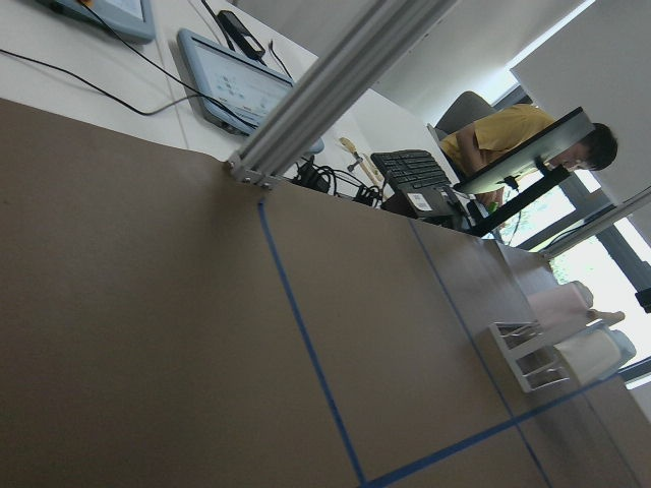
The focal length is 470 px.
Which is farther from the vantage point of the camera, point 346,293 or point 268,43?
point 268,43

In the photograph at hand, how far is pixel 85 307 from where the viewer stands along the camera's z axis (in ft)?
1.210

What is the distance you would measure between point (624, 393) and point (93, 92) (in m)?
1.419

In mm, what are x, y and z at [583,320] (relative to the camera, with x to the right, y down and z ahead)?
(424, 122, 778)

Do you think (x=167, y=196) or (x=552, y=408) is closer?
(x=167, y=196)

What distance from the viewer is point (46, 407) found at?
0.311 meters

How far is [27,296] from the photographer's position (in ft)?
1.124

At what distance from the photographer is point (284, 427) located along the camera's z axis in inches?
17.16

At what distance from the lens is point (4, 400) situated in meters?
0.297

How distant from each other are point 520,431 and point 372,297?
1.100 ft

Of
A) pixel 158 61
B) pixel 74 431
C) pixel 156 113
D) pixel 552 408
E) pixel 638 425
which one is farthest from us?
pixel 638 425

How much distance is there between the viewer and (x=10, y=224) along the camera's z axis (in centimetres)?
36.3

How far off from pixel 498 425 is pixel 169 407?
53.2 cm

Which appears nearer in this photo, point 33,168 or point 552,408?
point 33,168

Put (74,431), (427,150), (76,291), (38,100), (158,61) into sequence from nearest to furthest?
(74,431) → (76,291) → (38,100) → (158,61) → (427,150)

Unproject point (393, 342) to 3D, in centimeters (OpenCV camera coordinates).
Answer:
(9.1, 12.9, 64.2)

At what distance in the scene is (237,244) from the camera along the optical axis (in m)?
0.532

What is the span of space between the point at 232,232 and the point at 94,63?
0.380m

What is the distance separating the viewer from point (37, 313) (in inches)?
13.40

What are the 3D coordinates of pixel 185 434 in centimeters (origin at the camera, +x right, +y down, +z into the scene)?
(-10.9, 14.6, 36.7)

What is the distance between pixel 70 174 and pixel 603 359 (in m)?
0.814

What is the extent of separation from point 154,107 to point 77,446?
561 millimetres

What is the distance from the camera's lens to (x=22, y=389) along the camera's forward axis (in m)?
0.307
